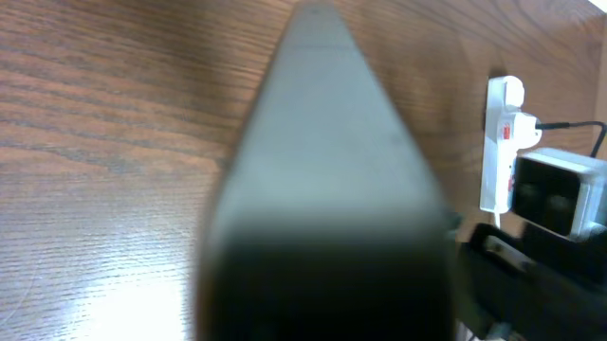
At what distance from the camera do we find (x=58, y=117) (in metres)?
0.208

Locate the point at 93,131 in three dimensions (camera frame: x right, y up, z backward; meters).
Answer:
(-0.152, 0.028, -0.219)

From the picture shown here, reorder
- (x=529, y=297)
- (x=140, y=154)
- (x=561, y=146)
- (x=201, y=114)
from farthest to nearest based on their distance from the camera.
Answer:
1. (x=561, y=146)
2. (x=201, y=114)
3. (x=140, y=154)
4. (x=529, y=297)

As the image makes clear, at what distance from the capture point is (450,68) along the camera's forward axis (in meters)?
0.416

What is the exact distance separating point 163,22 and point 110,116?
0.271ft

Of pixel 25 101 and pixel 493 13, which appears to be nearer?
pixel 25 101

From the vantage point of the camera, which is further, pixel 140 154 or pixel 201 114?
pixel 201 114

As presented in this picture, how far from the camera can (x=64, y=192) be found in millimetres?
213

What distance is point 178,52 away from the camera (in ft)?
0.796

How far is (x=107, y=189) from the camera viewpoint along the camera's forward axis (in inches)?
8.91

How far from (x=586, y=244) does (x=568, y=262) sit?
0.015m

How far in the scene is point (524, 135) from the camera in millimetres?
427

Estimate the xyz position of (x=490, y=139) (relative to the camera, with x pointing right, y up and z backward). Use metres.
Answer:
(0.280, 0.047, -0.464)

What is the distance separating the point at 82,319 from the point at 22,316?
3.5 centimetres

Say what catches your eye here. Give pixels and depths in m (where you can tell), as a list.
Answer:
- white socket [502, 142]: 0.442 m
- blurred dark slab [322, 189]

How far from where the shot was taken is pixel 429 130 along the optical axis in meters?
0.405

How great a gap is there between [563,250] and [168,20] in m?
0.309

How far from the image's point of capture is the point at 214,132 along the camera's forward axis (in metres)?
0.263
